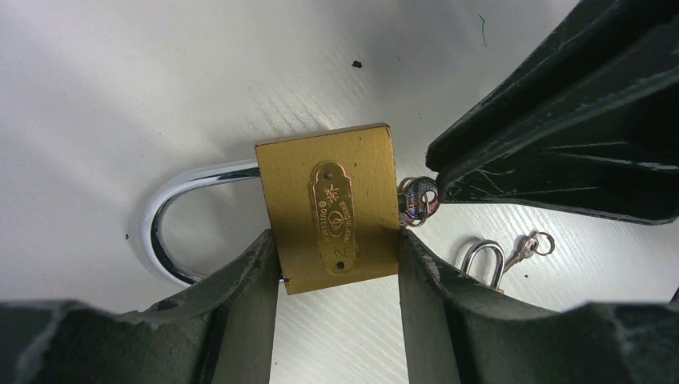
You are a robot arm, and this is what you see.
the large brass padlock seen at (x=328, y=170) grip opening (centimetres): 4.9
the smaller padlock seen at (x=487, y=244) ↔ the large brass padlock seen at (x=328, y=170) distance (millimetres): 122
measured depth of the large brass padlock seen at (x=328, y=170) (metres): 0.126
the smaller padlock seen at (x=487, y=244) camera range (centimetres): 20.1
